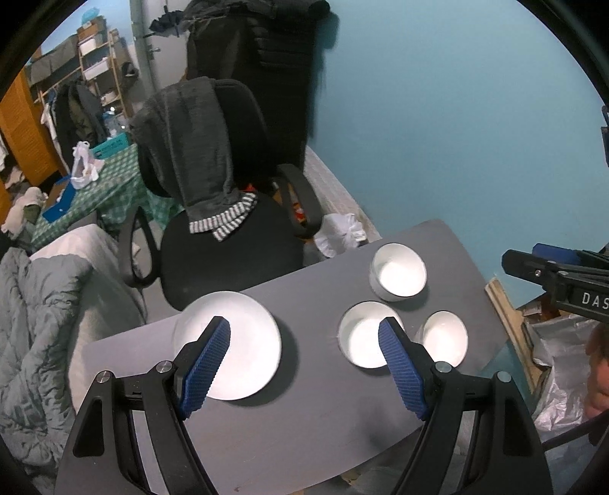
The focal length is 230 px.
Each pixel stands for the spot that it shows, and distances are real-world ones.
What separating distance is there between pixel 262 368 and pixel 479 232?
565 millimetres

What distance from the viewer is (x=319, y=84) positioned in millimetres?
783

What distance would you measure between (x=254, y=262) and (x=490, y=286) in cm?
66.9

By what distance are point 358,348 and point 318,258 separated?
1.993 feet

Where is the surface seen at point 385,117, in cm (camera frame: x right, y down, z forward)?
(25.0, -42.3, 58.5)

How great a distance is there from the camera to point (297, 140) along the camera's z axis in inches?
42.70

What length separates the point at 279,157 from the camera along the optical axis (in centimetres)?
113.7

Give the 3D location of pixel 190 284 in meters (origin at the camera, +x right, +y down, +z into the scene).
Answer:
(-0.348, 0.084, 0.656)

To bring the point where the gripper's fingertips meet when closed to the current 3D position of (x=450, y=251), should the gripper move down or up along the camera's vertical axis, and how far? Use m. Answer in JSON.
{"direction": "up", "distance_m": 0.047}

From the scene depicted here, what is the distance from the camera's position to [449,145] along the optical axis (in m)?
0.437

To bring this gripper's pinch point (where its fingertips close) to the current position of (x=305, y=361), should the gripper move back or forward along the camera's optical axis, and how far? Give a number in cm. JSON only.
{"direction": "forward", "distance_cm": 23.9}

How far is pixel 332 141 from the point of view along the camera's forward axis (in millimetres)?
905

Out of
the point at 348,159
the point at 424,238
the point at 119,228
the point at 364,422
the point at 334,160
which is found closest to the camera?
the point at 364,422

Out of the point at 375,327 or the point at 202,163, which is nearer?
the point at 375,327

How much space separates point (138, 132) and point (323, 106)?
2.388 feet

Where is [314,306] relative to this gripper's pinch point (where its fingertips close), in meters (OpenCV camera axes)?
(0.021, 0.056, 0.290)

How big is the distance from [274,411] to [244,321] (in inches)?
6.38

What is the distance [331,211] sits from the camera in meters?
1.174

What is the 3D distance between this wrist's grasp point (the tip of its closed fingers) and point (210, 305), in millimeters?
288

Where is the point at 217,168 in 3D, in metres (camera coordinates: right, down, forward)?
(-0.292, -0.301, 0.720)

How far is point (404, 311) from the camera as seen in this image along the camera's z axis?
42.4cm

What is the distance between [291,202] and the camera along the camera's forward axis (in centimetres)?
80.5

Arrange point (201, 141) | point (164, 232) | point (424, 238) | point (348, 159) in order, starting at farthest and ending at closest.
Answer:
point (348, 159) > point (164, 232) > point (201, 141) > point (424, 238)

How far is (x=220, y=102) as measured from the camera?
57.6cm

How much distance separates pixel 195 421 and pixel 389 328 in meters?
0.387

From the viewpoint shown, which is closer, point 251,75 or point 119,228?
point 251,75

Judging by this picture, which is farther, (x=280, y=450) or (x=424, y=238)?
(x=424, y=238)
